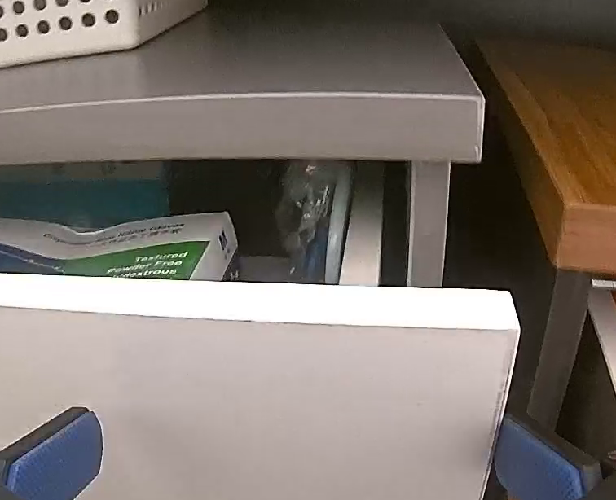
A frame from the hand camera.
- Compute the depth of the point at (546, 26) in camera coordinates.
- 69.5cm.
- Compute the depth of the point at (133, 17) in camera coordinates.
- 34.3cm.
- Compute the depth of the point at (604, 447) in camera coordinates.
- 22.9cm.
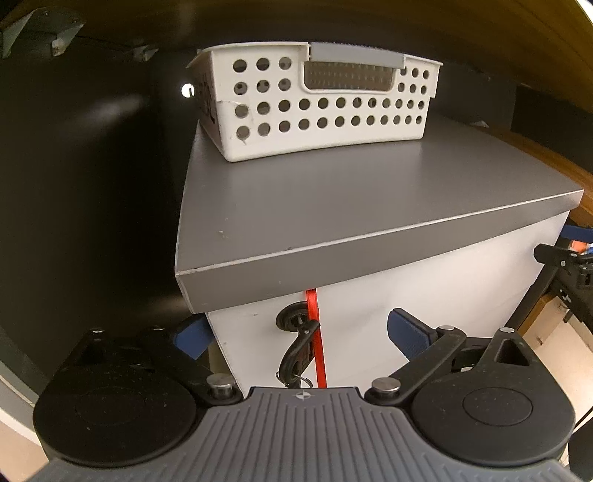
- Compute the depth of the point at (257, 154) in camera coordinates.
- 19.1cm.
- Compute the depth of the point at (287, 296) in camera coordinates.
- 12.4cm.
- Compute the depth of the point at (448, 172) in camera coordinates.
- 18.0cm.
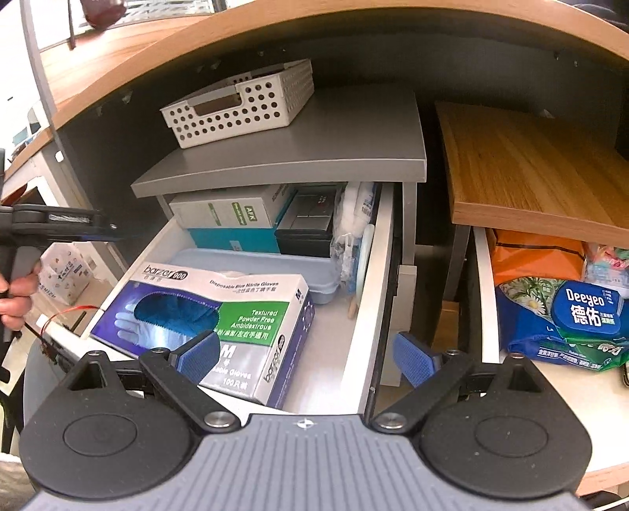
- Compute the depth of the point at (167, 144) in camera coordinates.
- 55.8cm.
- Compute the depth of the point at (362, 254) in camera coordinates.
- 28.2cm.
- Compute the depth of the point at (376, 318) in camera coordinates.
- 23.8cm.
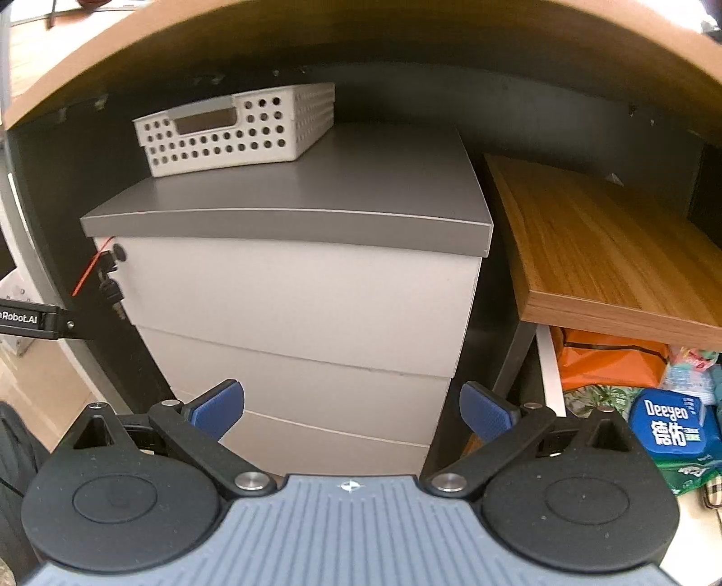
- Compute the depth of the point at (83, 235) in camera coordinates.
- 37.4cm.
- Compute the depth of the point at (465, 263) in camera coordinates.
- 23.0cm.
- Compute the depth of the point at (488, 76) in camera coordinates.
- 55.0cm.
